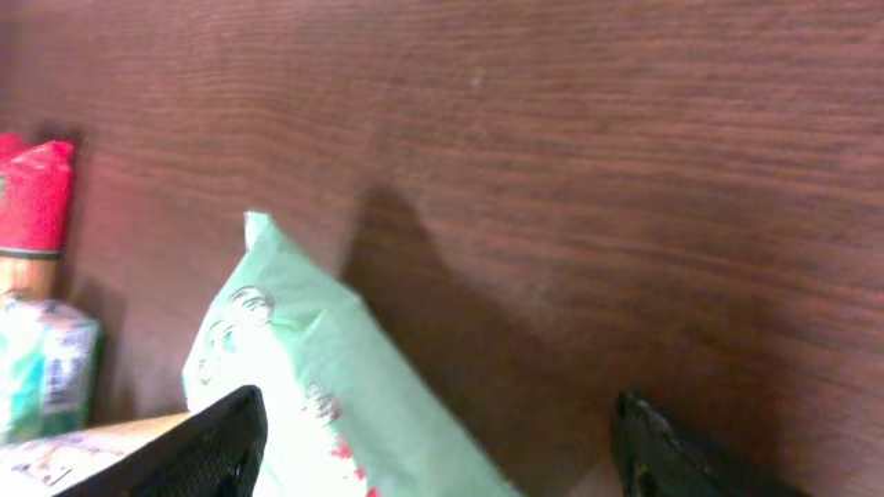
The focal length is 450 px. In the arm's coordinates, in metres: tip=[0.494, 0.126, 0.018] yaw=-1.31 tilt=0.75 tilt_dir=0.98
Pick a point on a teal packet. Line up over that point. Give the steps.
Teal packet: pixel (47, 332)
Spot straight below the gripper: (496, 387)
Error right in the image ~ -0.236 m
Error up in the image ~ 0.005 m
Image right, in the arm's axes = (cos(yaw), sin(yaw)) = (cos(-1.31), sin(-1.31)) = (0.258, -0.966)
Image up, in the arm's axes = (-sin(yaw), cos(yaw)) = (0.966, 0.258)
Move = error right * image right + error up * image up = -0.236 * (0.258, -0.966) + 0.005 * (0.966, 0.258) = (-0.056, 0.229) m
New position = tip + move = (0.494, 0.126) + (-0.056, 0.229) = (0.438, 0.355) m
Distance to move = sqrt((-0.056)**2 + 0.229**2) = 0.236 m
Lined up already (within 0.02 m)? 0.236 >= 0.02, so no
